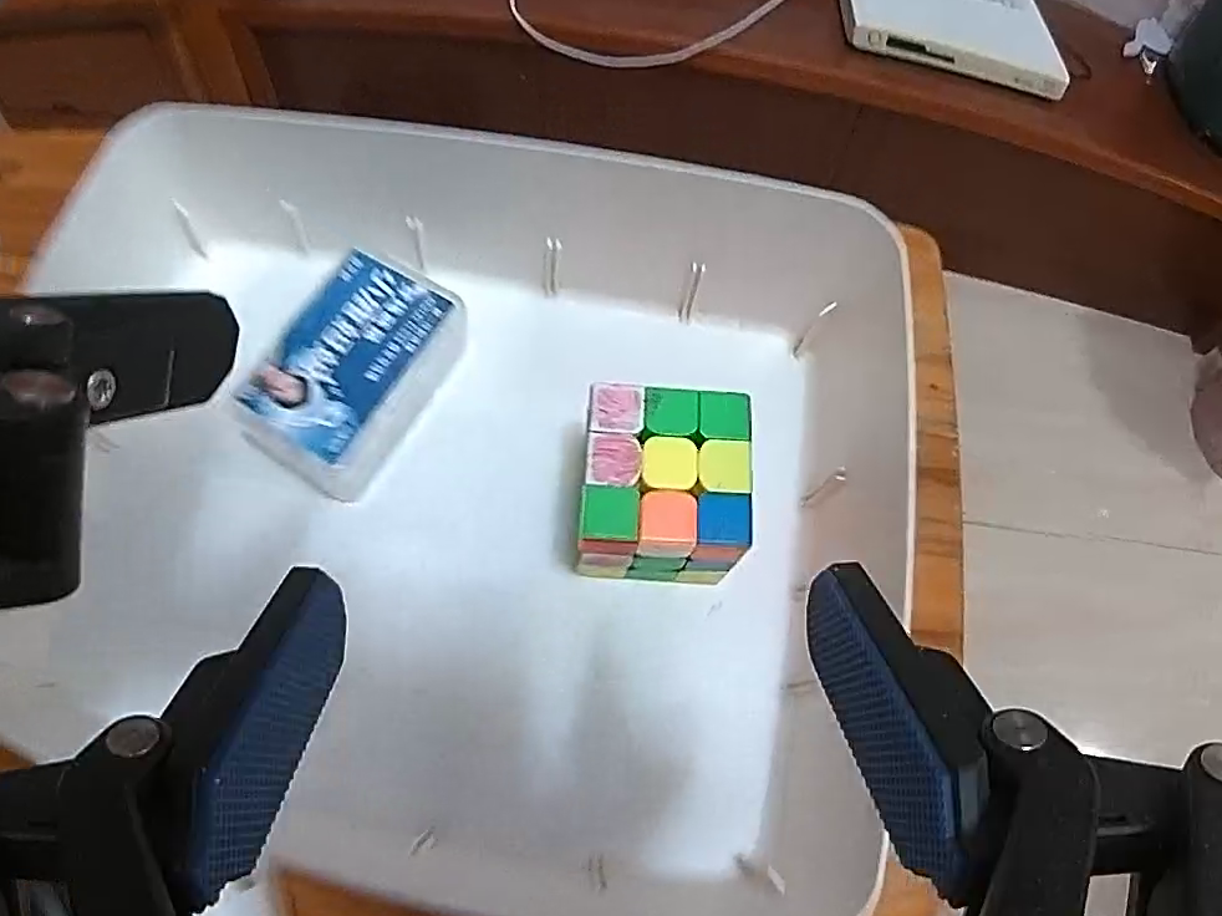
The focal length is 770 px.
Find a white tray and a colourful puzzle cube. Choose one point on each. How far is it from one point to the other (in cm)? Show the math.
White tray: pixel (536, 744), depth: about 24.2 cm
Colourful puzzle cube: pixel (667, 481), depth: about 23.4 cm
Gap in the image plane: about 10.3 cm
Depth gap = 24.2 - 23.4 = 0.8 cm
Total distance = sqrt(gap in the image plane^2 + depth gap^2) = sqrt(10.3^2 + 0.8^2) = 10.3 cm
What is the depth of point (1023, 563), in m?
0.92
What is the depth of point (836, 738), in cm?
20.5
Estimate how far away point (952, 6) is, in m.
0.85
